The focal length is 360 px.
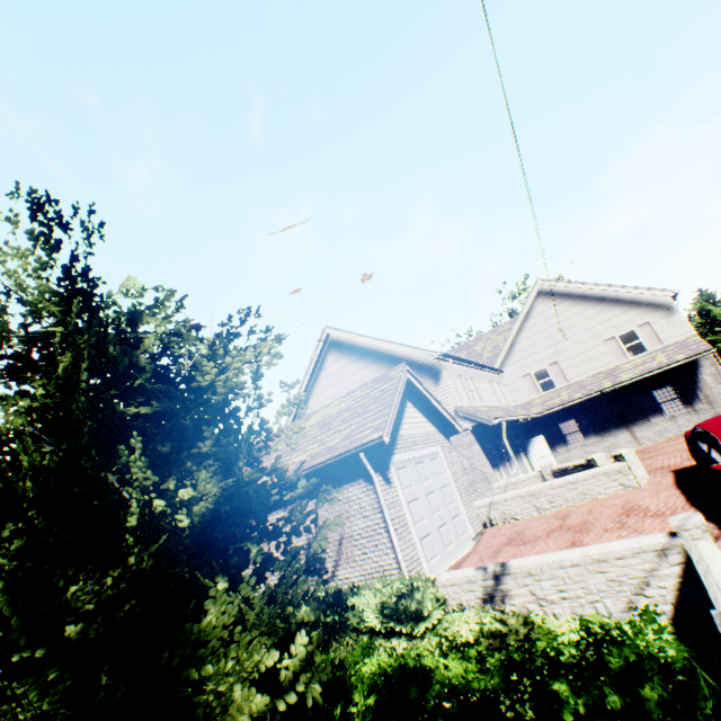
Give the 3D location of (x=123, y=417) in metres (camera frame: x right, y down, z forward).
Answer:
(-2.21, 0.53, 3.36)

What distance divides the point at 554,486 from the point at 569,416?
1268 cm

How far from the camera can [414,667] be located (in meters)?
4.20

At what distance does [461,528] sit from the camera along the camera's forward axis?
11.2 meters

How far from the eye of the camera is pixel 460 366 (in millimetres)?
18703

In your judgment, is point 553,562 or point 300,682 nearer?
point 300,682

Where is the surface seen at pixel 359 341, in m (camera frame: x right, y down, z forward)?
(-0.03, -0.99, 19.30)

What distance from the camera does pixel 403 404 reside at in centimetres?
1192

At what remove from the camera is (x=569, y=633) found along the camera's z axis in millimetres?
6148

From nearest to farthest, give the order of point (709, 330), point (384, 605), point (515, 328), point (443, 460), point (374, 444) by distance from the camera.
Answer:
point (384, 605) < point (374, 444) < point (443, 460) < point (515, 328) < point (709, 330)

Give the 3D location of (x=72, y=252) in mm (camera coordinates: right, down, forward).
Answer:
(-2373, -887, 2973)

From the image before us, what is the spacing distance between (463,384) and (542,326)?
9.67 meters

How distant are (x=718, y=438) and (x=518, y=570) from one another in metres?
5.06

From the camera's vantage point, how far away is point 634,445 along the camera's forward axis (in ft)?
65.6

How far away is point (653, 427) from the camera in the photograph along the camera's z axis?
19.6 metres

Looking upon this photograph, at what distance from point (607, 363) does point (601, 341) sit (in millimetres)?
1317

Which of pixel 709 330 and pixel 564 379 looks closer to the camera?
pixel 564 379

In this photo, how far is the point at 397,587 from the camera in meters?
7.70

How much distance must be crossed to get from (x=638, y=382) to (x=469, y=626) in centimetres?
1924

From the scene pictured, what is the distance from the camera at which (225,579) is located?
229cm

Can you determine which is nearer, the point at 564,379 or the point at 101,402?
the point at 101,402

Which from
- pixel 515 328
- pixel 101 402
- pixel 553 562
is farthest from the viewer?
pixel 515 328

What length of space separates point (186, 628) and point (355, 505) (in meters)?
8.18
